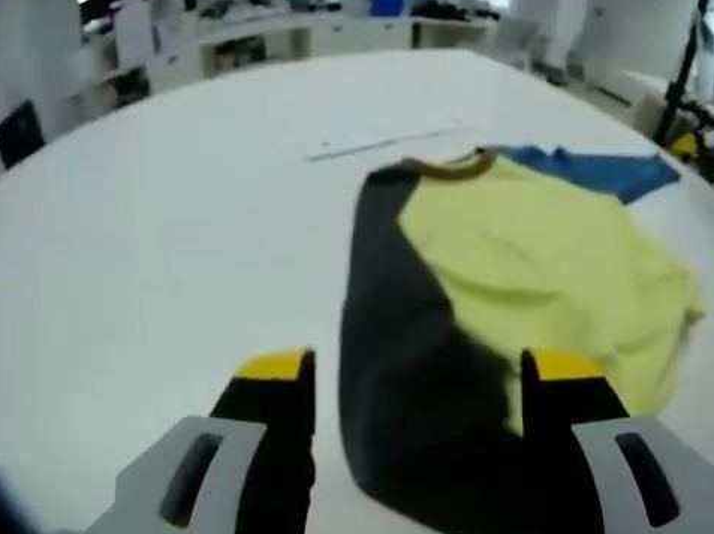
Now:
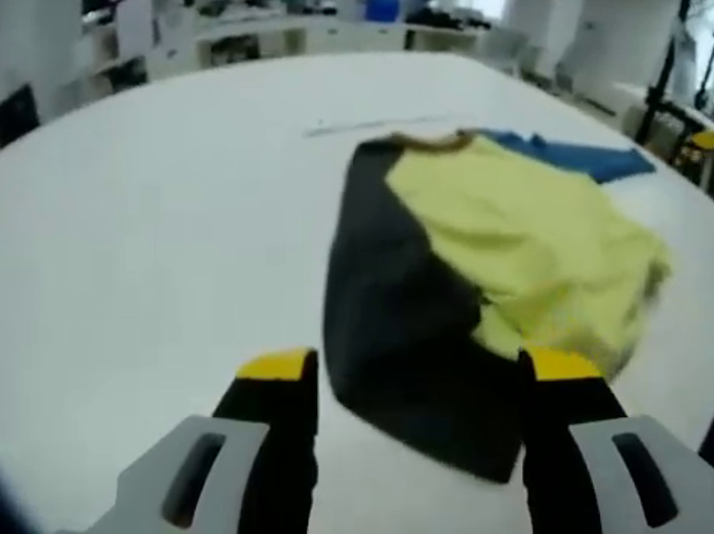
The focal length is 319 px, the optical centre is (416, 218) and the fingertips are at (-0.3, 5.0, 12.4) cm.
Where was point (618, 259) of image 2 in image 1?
[653, 304]
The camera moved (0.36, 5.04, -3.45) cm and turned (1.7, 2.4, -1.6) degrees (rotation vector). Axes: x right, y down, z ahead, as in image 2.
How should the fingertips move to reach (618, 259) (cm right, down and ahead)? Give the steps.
In image 1: (653, 304)
Lens distortion: too large to triangulate
Depth ≈ 25.0 cm
Right of the camera ≈ 18.8 cm
Down from the camera ≈ 3.8 cm
From the fingertips = (right, down, depth) − fingertips = (18.8, 3.8, 25.0) − (-0.3, 5.0, 12.4) = (19.1, -1.2, 12.6) cm
Would the fingertips close on that exact spot? no
